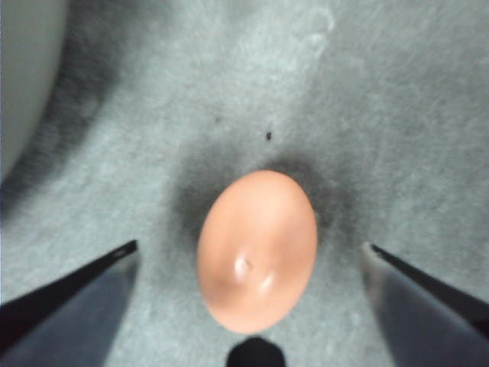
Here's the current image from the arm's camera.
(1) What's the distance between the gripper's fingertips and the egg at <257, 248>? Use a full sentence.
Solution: Measured from the fingertips, the egg at <257, 248> is 0.7 in away.
